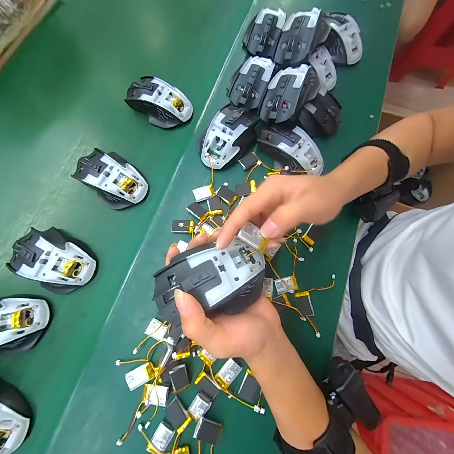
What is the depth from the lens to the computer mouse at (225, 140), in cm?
32.1
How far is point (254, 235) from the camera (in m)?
0.194
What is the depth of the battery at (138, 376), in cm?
25.4
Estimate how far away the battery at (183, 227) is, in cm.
29.9
